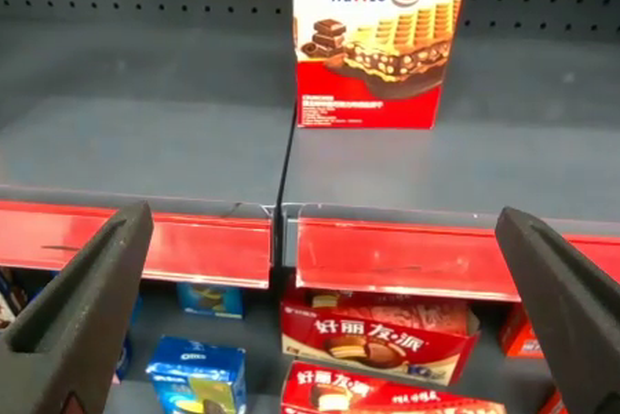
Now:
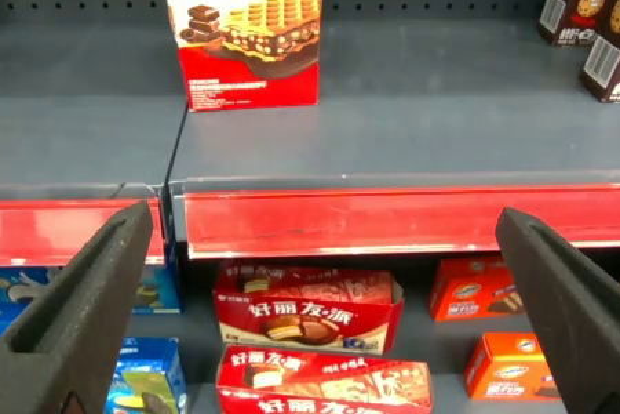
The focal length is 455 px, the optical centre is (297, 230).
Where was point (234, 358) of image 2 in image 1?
[300, 375]
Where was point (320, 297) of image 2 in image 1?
[391, 320]
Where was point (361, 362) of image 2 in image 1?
[433, 395]
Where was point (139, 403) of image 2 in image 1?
[200, 409]
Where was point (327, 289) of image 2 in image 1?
[399, 312]
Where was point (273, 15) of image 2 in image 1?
[402, 34]
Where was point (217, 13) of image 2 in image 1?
[343, 28]
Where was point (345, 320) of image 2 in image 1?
[413, 347]
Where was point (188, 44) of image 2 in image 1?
[307, 59]
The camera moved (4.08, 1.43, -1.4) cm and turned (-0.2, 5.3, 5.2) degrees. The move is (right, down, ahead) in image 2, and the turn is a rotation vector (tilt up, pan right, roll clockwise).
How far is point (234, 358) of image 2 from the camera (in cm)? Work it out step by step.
In image 1: (300, 375)
Lens distortion: small
With the camera's turn undone = (300, 375) rotated by (0.2, -5.3, -5.2) degrees = (271, 375)
Parallax in x = 271 - 234 = 37 px
Pixels from centre = 271 - 297 = -26 px
Depth = (focal length * move right - pixels from centre * move ahead) / parallax = (455 * 4.08 - (-26) * (-1.4)) / 37 = (1856.4 - 36.4) / 37 = 1820 / 37 = 49.2 cm
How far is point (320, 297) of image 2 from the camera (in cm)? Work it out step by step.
In image 1: (391, 320)
Lens distortion: small
With the camera's turn undone = (391, 320) rotated by (0.2, -5.3, -5.2) degrees = (355, 310)
Parallax in x = 355 - 320 = 35 px
Pixels from centre = 355 - 297 = 58 px
Depth = (focal length * move right - pixels from centre * move ahead) / parallax = (455 * 4.08 - 58 * (-1.4)) / 35 = (1856.4 - (-81.2)) / 35 = 1937.6 / 35 = 55.4 cm
